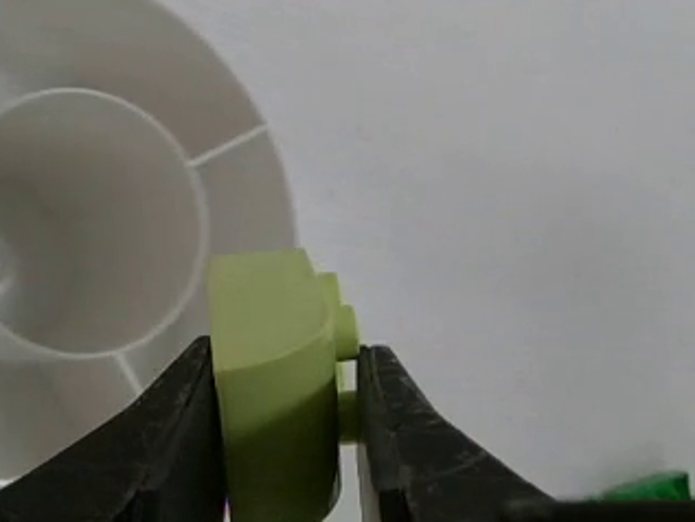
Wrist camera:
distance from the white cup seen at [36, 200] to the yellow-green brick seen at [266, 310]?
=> 5.8 in.
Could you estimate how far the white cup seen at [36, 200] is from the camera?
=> 10.2 in.
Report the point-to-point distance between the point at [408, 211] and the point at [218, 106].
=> 6.9 in.
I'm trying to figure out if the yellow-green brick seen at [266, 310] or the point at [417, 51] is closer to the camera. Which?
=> The yellow-green brick seen at [266, 310].
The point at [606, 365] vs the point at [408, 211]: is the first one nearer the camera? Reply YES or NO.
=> NO.
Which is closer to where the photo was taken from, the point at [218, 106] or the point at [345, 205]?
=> The point at [218, 106].
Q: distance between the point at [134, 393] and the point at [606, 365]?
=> 13.1 in.
